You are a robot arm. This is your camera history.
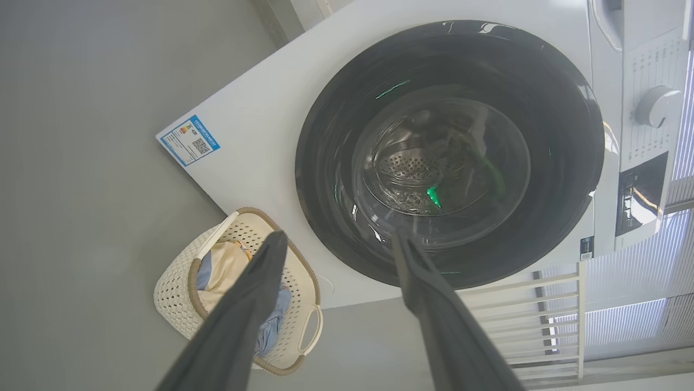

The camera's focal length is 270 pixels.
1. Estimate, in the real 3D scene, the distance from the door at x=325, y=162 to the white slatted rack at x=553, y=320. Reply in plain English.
Straight-line distance, the door at x=325, y=162 to the white slatted rack at x=553, y=320: 205 cm.
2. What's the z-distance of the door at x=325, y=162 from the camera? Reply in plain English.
From the lens, the door at x=325, y=162 is about 44 cm away.
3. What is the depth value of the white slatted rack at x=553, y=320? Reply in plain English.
The white slatted rack at x=553, y=320 sits 167 cm from the camera.
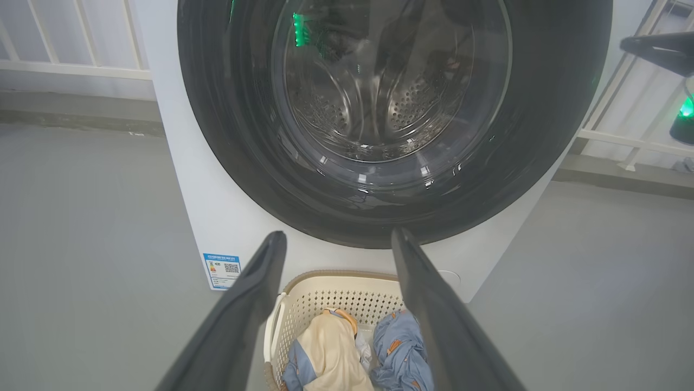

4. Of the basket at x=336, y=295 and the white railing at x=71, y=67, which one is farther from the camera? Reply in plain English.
Comparing the basket at x=336, y=295 and the white railing at x=71, y=67, the more distant object is the white railing.
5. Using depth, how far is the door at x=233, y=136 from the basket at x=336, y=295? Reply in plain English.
The real-world distance between the door at x=233, y=136 and the basket at x=336, y=295 is approximately 35 cm.
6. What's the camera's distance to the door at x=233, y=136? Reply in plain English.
From the viewpoint of this photo, the door at x=233, y=136 is 33 cm away.
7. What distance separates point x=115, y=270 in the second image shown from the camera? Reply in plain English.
The distance from the camera to point x=115, y=270 in the second image shown is 58 cm.
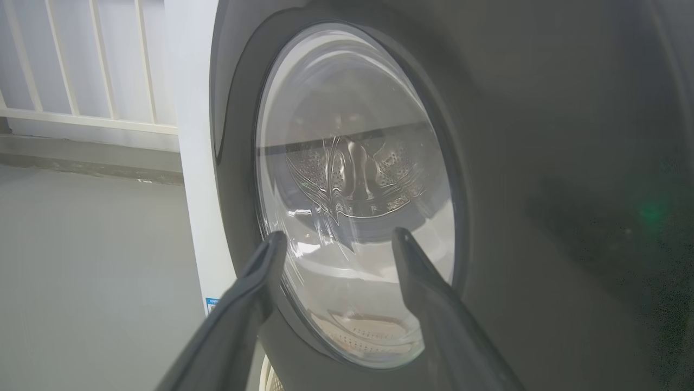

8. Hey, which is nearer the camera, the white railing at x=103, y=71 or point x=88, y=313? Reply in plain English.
In the comparison between the white railing at x=103, y=71 and point x=88, y=313, the closer to the camera is point x=88, y=313.
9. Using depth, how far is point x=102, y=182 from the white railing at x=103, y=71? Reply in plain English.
Straight-line distance, point x=102, y=182 to the white railing at x=103, y=71: 47 cm.
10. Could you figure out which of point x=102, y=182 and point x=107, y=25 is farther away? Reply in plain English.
When point x=102, y=182 and point x=107, y=25 are compared by camera distance, the farther is point x=102, y=182.
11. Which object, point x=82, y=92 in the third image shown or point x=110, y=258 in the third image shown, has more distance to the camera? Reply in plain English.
Between point x=110, y=258 in the third image shown and point x=82, y=92 in the third image shown, the one that lies farther from the camera is point x=82, y=92 in the third image shown.
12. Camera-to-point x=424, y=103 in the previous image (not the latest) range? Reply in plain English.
By my estimate, point x=424, y=103 in the previous image (not the latest) is 39 cm from the camera.
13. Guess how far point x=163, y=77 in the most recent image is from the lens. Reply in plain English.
The depth of point x=163, y=77 in the most recent image is 107 cm.
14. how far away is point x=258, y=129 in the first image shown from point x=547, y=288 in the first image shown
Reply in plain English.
The estimated distance from point x=258, y=129 in the first image shown to point x=547, y=288 in the first image shown is 187 cm.
